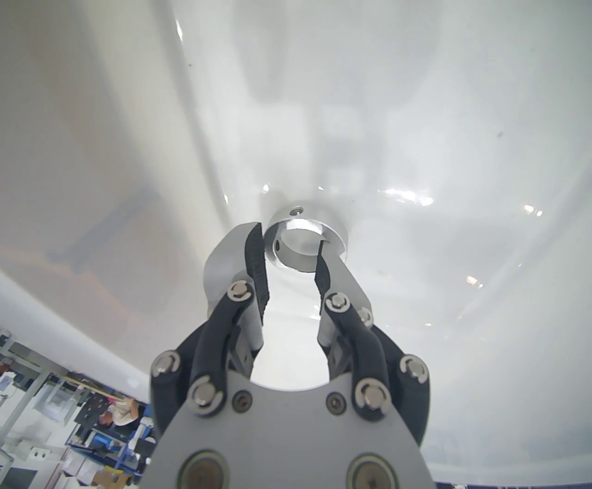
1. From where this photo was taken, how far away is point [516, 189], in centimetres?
Somewhere near 9.4 cm.
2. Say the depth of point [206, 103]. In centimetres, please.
It's 10.1 cm away.
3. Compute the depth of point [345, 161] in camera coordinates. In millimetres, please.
That's 106 mm.
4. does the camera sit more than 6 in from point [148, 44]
no
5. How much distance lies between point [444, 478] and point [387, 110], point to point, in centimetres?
They're about 25.5 cm apart.
